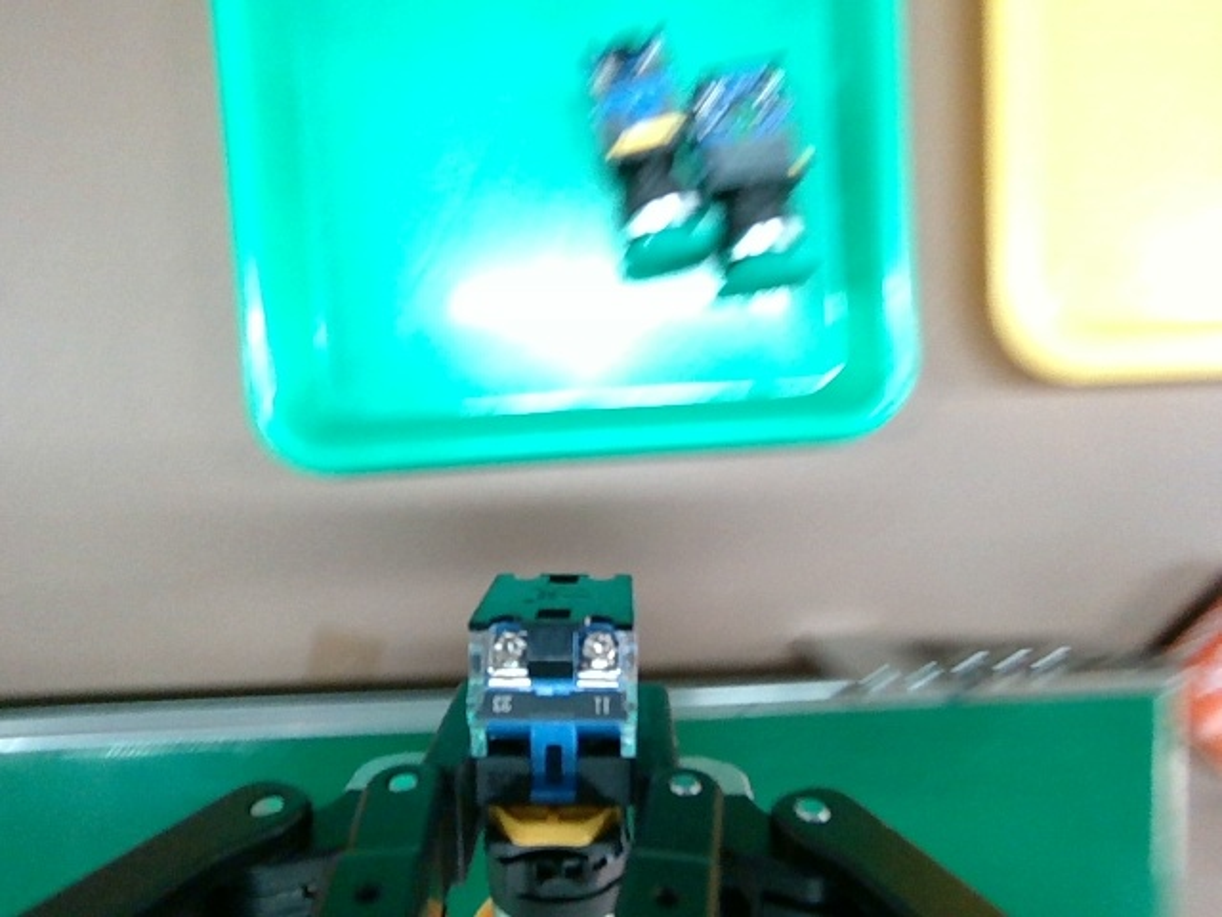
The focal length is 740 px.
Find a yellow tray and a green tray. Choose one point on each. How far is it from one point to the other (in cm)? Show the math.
Yellow tray: pixel (1104, 86), depth ≈ 30.0 cm
Green tray: pixel (443, 310), depth ≈ 30.0 cm
Gap across the image ≈ 28.5 cm
Depth gap = 30.0 - 30.0 = 0.0 cm
Total distance = sqrt(gap across the image^2 + depth gap^2) = sqrt(28.5^2 + 0.0^2) = 28.5 cm
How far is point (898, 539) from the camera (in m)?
0.313
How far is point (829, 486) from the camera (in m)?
0.310
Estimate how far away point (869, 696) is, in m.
0.249
